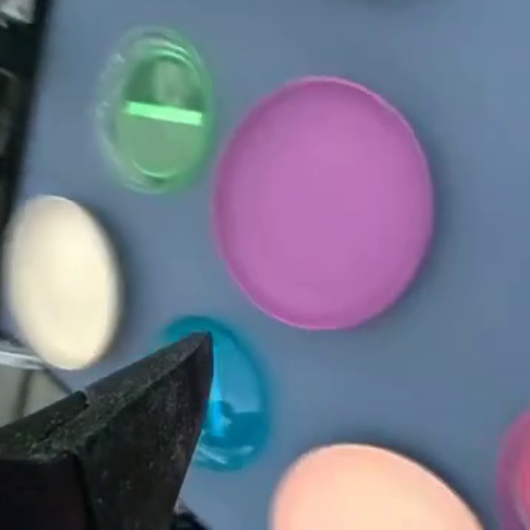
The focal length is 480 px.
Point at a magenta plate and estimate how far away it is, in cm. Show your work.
Location: (324, 193)
Edges: (323, 77), (323, 329)
Size in the image = 329 − 77 = 252 px
Physical size ≈ 19.4 cm
Distance = focal length × physical size ÷ size in the image = 480 × 19.4 ÷ 252 = 37.0 cm
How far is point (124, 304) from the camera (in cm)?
52.2
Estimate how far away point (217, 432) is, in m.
0.474
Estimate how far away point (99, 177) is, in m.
0.523
